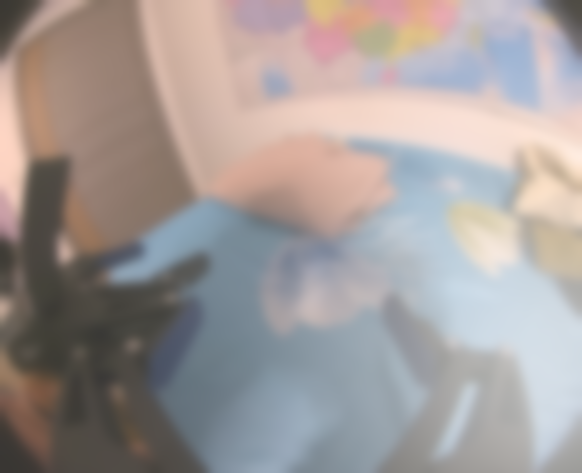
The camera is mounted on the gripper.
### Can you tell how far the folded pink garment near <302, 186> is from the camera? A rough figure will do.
The folded pink garment near <302, 186> is at a depth of 0.28 m.

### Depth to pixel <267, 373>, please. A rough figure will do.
From where the picture was taken, pixel <267, 373> is about 0.16 m away.

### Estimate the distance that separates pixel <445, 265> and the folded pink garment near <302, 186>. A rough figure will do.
The distance of pixel <445, 265> from the folded pink garment near <302, 186> is about 0.20 m.

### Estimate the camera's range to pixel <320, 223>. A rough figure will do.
The z-distance from the camera to pixel <320, 223> is 0.26 m.

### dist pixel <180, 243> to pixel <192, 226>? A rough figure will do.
The segment joining pixel <180, 243> and pixel <192, 226> has a length of 0.04 m.

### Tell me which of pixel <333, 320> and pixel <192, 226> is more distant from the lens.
When pixel <333, 320> and pixel <192, 226> are compared by camera distance, the farther is pixel <192, 226>.

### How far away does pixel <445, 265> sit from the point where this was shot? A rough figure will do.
Seen from the camera, pixel <445, 265> lies at a depth of 0.20 m.

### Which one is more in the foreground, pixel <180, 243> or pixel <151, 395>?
Pixel <180, 243> and pixel <151, 395> differ in depth, and the closer of them is pixel <151, 395>.

